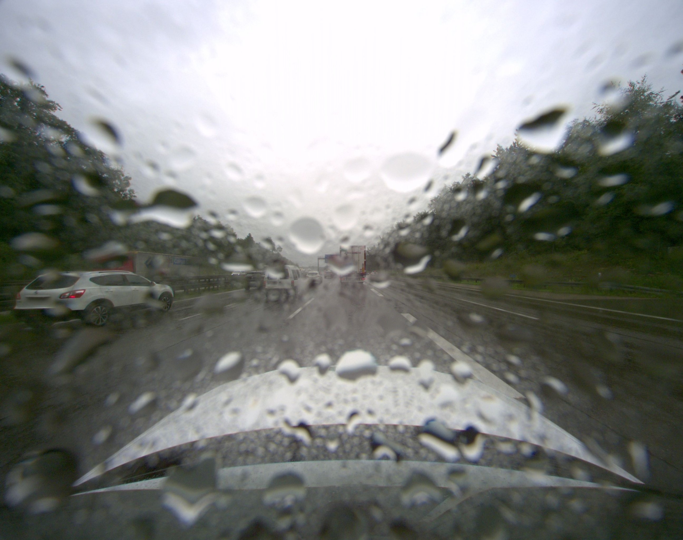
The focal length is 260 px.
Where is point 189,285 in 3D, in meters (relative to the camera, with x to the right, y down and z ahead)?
(-10.23, 1.09, 16.64)

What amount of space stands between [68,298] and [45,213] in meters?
47.7

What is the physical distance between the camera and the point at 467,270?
34.9 metres

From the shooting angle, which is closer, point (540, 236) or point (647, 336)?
point (647, 336)

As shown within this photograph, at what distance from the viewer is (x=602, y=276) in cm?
1697

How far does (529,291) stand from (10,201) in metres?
54.2

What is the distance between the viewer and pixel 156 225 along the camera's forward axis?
73.8 m

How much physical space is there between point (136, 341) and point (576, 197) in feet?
114

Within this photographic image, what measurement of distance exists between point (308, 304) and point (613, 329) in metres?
9.93

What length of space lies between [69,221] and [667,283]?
65.1 m

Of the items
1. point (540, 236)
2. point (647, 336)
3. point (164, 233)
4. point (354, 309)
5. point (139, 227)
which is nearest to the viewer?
point (647, 336)

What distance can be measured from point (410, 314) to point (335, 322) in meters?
2.73

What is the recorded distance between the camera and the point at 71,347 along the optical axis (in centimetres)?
655

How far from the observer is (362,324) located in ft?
83.1

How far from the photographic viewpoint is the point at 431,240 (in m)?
63.6

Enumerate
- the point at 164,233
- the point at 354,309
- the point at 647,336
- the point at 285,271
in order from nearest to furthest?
the point at 647,336, the point at 285,271, the point at 354,309, the point at 164,233

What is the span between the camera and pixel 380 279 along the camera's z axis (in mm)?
25416

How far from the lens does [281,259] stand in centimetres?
1413

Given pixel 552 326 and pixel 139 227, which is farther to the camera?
pixel 139 227

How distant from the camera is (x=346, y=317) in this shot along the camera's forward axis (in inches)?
989

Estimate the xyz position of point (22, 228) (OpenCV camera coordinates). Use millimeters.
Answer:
(-49471, -6001, 39044)

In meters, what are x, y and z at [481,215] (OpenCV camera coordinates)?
(19.83, -7.60, 37.36)

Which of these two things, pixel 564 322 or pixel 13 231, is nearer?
pixel 564 322
